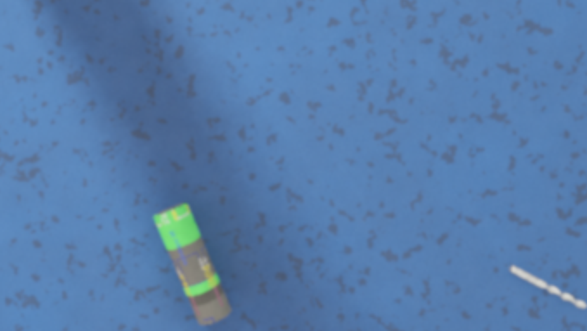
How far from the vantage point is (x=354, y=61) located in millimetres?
335

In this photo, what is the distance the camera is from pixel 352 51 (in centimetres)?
33.4

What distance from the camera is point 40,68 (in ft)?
1.021

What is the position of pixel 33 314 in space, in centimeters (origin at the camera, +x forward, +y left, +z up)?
(31.8, 16.0, -9.2)

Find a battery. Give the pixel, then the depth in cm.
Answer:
(193, 264), 30.8 cm

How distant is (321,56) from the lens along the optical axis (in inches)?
13.08

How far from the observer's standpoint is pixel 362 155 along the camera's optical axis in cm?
33.9

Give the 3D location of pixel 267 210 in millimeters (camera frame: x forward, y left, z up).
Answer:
(333, 16, -27)

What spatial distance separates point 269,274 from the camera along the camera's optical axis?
335 millimetres

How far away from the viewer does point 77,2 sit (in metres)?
0.312

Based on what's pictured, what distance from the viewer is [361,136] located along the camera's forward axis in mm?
338
